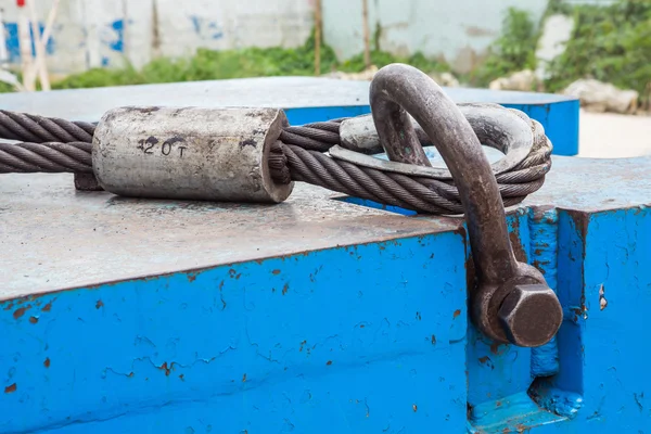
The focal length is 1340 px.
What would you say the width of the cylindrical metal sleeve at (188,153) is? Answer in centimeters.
Roughly 8.7 cm
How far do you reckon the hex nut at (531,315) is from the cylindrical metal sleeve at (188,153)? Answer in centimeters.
Roughly 36.3 cm
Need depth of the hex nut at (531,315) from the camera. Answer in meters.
Roughly 1.136 m
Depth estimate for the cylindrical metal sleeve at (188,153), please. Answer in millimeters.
Roughly 1273 mm
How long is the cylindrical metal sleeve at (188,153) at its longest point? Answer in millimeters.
Roughly 168 mm
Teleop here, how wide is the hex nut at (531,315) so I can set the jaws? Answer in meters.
Roughly 0.056 m
